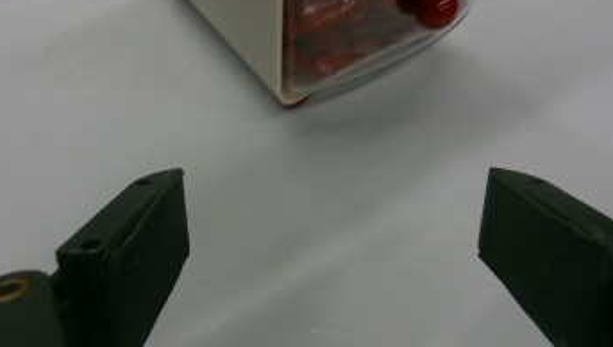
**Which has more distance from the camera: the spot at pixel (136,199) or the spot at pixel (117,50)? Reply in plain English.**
the spot at pixel (117,50)

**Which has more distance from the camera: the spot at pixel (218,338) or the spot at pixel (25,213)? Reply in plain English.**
the spot at pixel (25,213)

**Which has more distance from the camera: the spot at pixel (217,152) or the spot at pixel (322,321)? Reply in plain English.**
the spot at pixel (217,152)

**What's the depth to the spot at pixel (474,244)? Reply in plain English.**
15.8 cm from the camera.

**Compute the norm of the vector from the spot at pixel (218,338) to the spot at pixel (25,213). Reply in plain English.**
Around 9.6 cm, point to point.

